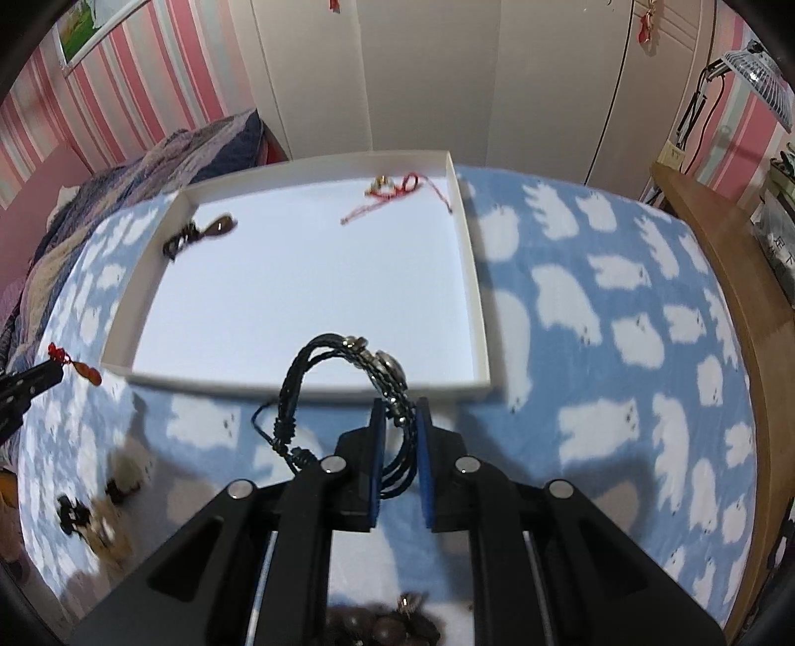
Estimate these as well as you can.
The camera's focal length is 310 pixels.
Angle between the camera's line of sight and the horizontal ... 62°
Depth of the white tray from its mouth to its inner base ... 0.031 m
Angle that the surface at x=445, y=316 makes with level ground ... 1°
